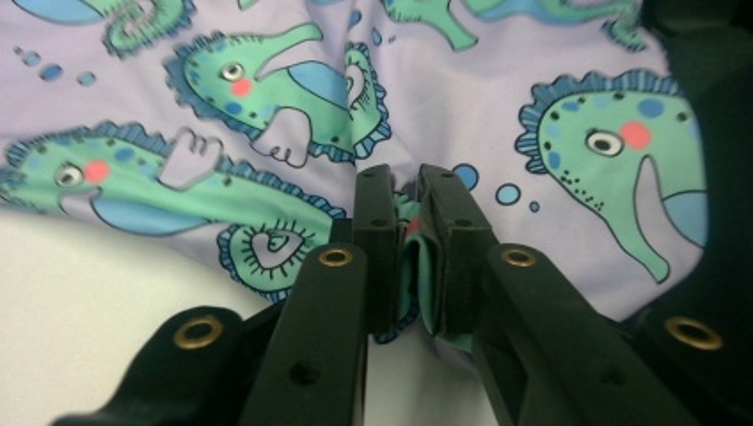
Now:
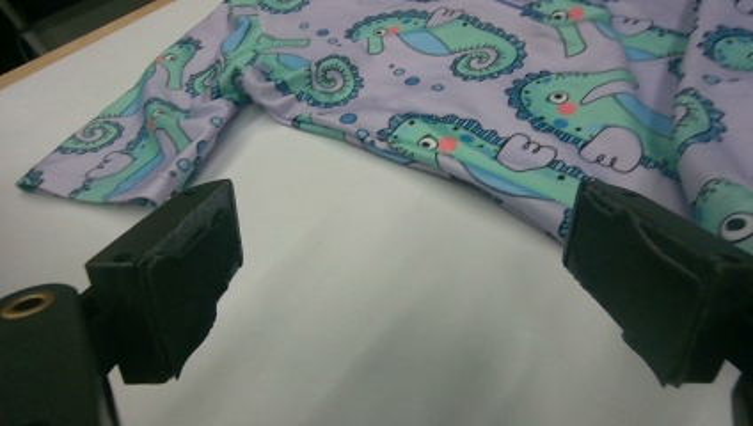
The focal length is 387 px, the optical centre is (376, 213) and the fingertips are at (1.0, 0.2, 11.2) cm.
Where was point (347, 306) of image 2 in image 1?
out of view
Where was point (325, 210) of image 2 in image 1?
out of view
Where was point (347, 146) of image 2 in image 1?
out of view
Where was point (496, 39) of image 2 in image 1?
out of view
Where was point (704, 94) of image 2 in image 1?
[370, 56]
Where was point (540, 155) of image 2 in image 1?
[207, 155]
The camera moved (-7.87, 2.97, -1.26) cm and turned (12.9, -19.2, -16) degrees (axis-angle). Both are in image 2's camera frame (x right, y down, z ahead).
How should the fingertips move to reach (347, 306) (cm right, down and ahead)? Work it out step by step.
Match in image 1: out of view, so can't triangulate
Estimated depth ≈ 13.7 cm
Right of the camera = (x - centre x) · depth / focal length = (347 - 376) · 13.7 / 387 = -1.0 cm
Down from the camera = (y - centre y) · depth / focal length = (306 - 213) · 13.7 / 387 = 3.3 cm
Offset = (right, down, depth) - fingertips = (-1.0, 3.3, 13.7) - (1.0, 0.2, 11.2) = (-2.0, 3.1, 2.5) cm
Is that point where the fingertips would close? no
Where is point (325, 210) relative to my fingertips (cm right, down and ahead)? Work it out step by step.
Match in image 1: out of view, so can't triangulate
Estimated depth ≈ 16.7 cm
Right of the camera = (x - centre x) · depth / focal length = (325 - 376) · 16.7 / 387 = -2.2 cm
Down from the camera = (y - centre y) · depth / focal length = (210 - 213) · 16.7 / 387 = -0.1 cm
Offset = (right, down, depth) - fingertips = (-2.2, -0.1, 16.7) - (1.0, 0.2, 11.2) = (-3.2, -0.3, 5.5) cm
Is that point where the fingertips would close? no
